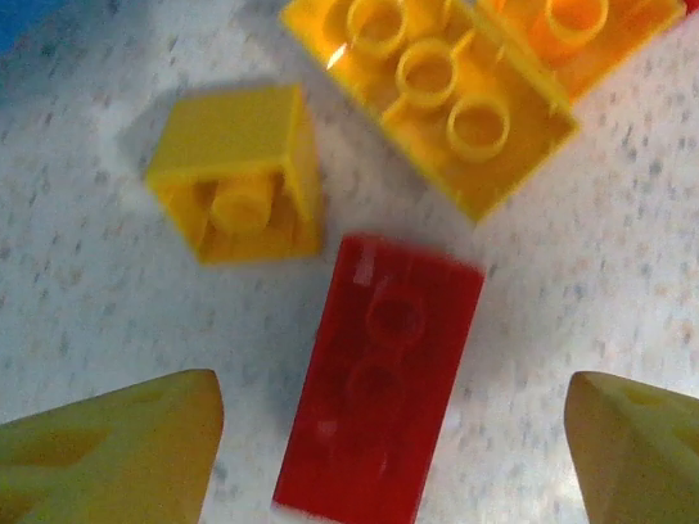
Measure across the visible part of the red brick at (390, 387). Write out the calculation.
Actual size ≈ 3.1 cm
Opposite edges: (310, 366), (447, 403)
Apparent size = √((447 - 310)² + (403 - 366)²) = 142 px
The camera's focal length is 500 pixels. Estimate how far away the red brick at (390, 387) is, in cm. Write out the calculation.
Depth = focal length × actual size / apparent size = 500 × 3.1 / 142 = 10.9 cm
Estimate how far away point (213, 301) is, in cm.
13.4
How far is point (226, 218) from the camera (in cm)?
11.7
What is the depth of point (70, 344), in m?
0.14
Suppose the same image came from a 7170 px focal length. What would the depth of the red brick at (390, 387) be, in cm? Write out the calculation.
Depth = focal length × actual size / apparent size = 7170 × 3.1 / 142 = 156.5 cm
